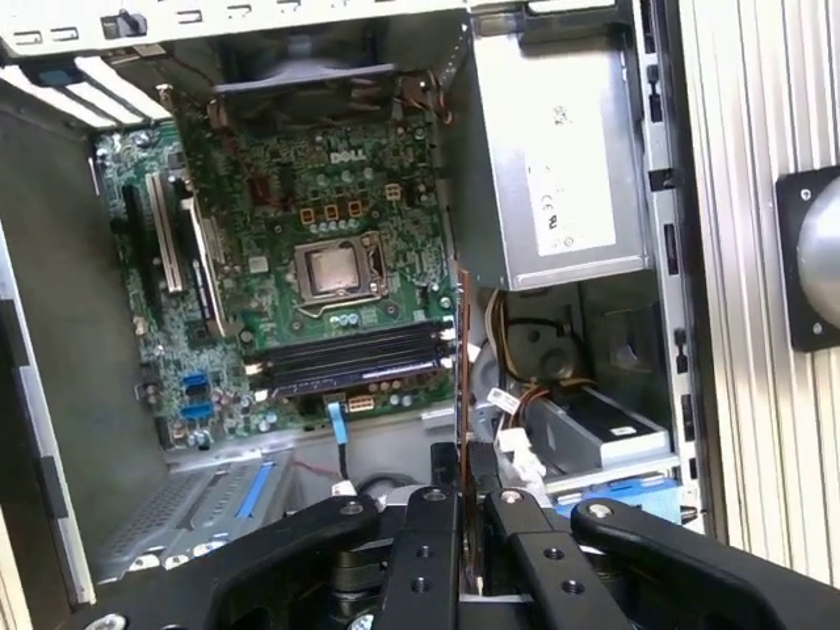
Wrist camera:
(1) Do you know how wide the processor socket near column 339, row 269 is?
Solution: Roughly 6.6 centimetres.
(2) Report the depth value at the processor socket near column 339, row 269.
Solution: Roughly 39.8 centimetres.
